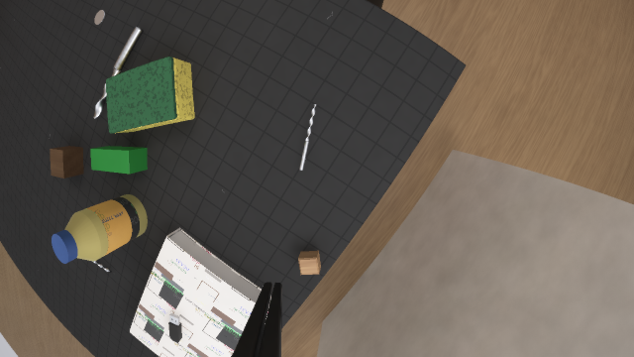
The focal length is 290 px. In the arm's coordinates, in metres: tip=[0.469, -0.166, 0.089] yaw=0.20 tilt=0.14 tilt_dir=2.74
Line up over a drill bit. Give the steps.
Drill bit: at (307, 139)
Spot straight below the gripper: (313, 203)
Error right in the picture ≈ -0.005 m
Error up in the picture ≈ 0.059 m
Picture right, in the arm's axes = (cos(yaw), sin(yaw)) = (cos(0.20), sin(0.20)) = (0.980, 0.199)
Picture up, in the arm's axes = (-sin(yaw), cos(yaw)) = (-0.199, 0.980)
Move = error right × picture right + error up × picture up = -0.005 × (0.980, 0.199) + 0.059 × (-0.199, 0.980) = (-0.017, 0.057) m
New position = tip + move = (0.469, -0.166) + (-0.017, 0.057) = (0.452, -0.109) m
Length of the move = √((-0.017)² + 0.057²) = 0.059 m
Lined up before the move (within 0.02 m)? 0.059 ≥ 0.02, so no
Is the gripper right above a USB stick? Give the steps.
USB stick: at (175, 328)
Spot straight below the gripper: (313, 203)
Error right in the picture ≈ -0.157 m
Error up in the picture ≈ -0.157 m
Picture right, in the arm's axes = (cos(yaw), sin(yaw)) = (cos(0.20), sin(0.20)) = (0.980, 0.199)
Picture up, in the arm's axes = (-sin(yaw), cos(yaw)) = (-0.199, 0.980)
Move = error right × picture right + error up × picture up = -0.157 × (0.980, 0.199) + (-0.157) × (-0.199, 0.980) = (-0.123, -0.185) m
New position = tip + move = (0.469, -0.166) + (-0.123, -0.185) = (0.346, -0.351) m
Length of the move = √((-0.123)² + (-0.185)²) = 0.222 m
Lined up (within 0.02 m)? 0.222 ≥ 0.02, so no
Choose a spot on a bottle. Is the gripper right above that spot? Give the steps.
Bottle: at (100, 229)
Spot straight below the gripper: (313, 203)
Error right in the picture ≈ -0.200 m
Error up in the picture ≈ -0.022 m
Picture right, in the arm's axes = (cos(yaw), sin(yaw)) = (cos(0.20), sin(0.20)) = (0.980, 0.199)
Picture up, in the arm's axes = (-sin(yaw), cos(yaw)) = (-0.199, 0.980)
Move = error right × picture right + error up × picture up = -0.200 × (0.980, 0.199) + (-0.022) × (-0.199, 0.980) = (-0.192, -0.061) m
New position = tip + move = (0.469, -0.166) + (-0.192, -0.061) = (0.277, -0.227) m
Length of the move = √((-0.192)² + (-0.061)²) = 0.201 m
Lined up (within 0.02 m)? 0.201 ≥ 0.02, so no
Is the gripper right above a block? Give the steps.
Block: at (309, 262)
Spot straight below the gripper: (313, 203)
Error right in the picture ≈ 0.000 m
Error up in the picture ≈ -0.054 m
Picture right, in the arm's axes = (cos(yaw), sin(yaw)) = (cos(0.20), sin(0.20)) = (0.980, 0.199)
Picture up, in the arm's axes = (-sin(yaw), cos(yaw)) = (-0.199, 0.980)
Move = error right × picture right + error up × picture up = 0.000 × (0.980, 0.199) + (-0.054) × (-0.199, 0.980) = (0.011, -0.053) m
New position = tip + move = (0.469, -0.166) + (0.011, -0.053) = (0.480, -0.219) m
Length of the move = √(0.011² + (-0.053)²) = 0.054 m
Lined up (within 0.02 m)? 0.054 ≥ 0.02, so no
